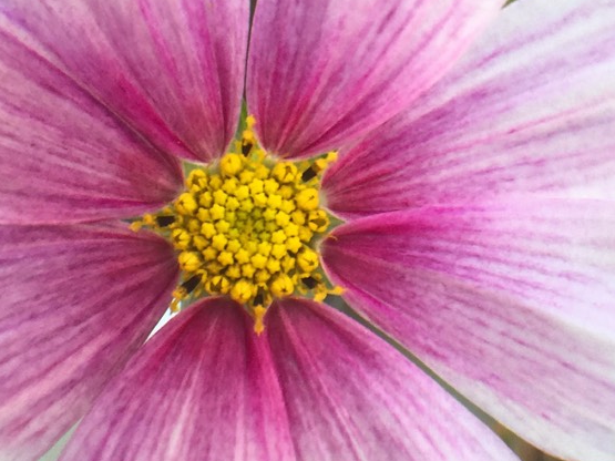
What depth does the camera see the spot at pixel <593, 146> at?
113 mm

Find out if the flower disc florets is farther than 300 mm from the camera
True or false?
False

how far is it the flower disc florets at <248, 228> to the spot at pixel <450, 116>
21 mm

distance camera the spot at pixel <468, 182>
115 mm

From where this photo was taken, how far away is the spot at pixel <574, 119>?
113 mm

